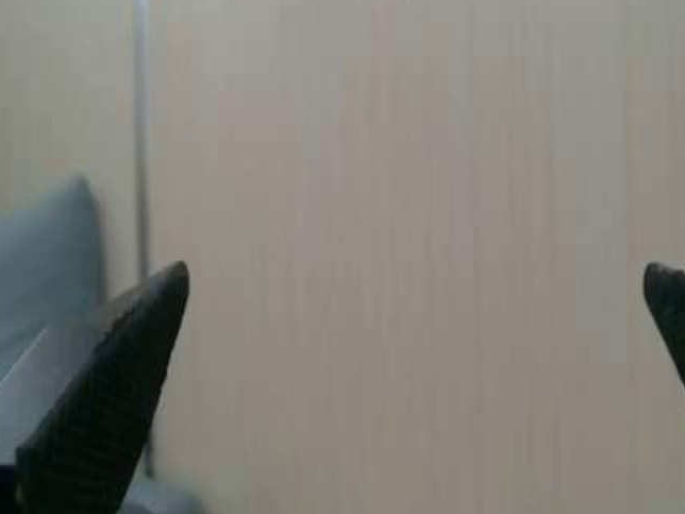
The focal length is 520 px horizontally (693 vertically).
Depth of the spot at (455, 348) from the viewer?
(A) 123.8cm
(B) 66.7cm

B

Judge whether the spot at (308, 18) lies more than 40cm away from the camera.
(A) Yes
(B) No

A

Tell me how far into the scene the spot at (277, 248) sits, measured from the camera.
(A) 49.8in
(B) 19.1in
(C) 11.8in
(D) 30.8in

D

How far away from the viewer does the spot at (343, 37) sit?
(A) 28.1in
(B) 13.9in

A

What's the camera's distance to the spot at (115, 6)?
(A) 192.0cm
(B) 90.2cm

B

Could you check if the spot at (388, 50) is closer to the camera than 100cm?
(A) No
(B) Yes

B

